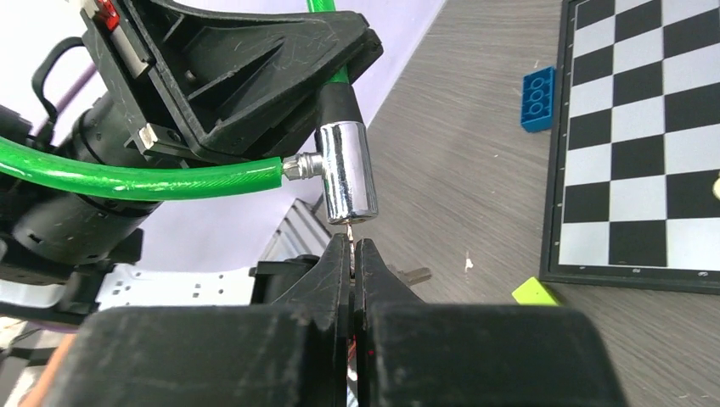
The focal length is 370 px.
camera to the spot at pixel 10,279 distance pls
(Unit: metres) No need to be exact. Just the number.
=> 0.23
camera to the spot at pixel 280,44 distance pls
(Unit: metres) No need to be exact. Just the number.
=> 0.15
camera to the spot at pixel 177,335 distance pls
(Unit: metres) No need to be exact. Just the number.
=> 0.03
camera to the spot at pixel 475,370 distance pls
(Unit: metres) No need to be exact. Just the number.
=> 0.03
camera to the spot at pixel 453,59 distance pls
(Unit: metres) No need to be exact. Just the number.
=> 0.53
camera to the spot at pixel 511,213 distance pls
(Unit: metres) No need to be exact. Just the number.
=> 0.38
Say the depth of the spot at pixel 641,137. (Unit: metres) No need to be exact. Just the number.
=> 0.29
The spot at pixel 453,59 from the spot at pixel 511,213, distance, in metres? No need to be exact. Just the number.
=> 0.27
